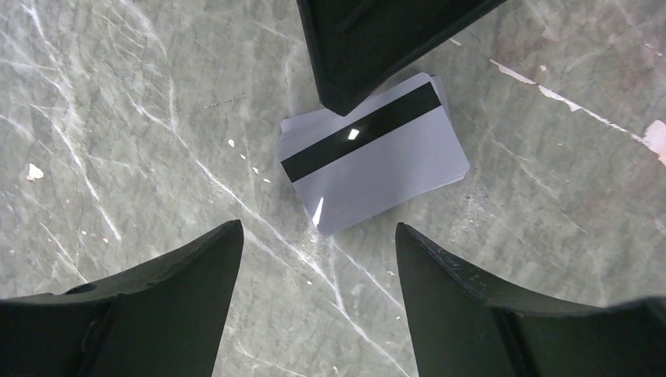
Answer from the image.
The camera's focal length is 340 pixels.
Q: How much distance separates the camera from point 411,100 in inches? Digits only.
A: 6.6
Q: How far from point 548,232 is point 193,86 in inches? Digits only.
A: 8.4
Q: As seen in the photo, which lies farther from the camera: point 488,140 or point 184,189?
A: point 184,189
Q: Point 193,86 is how far from the camera in inches? Digits only.
A: 7.5
Q: Estimate the distance from the camera to point 548,232. In inches, please. Digits only.
A: 7.2
Q: I'm wondering how far point 86,32 is from point 184,189. In inches, please. Digits only.
A: 4.1
Q: How much distance lies between point 411,100 and point 488,140, point to point in inches? Digits only.
A: 1.9
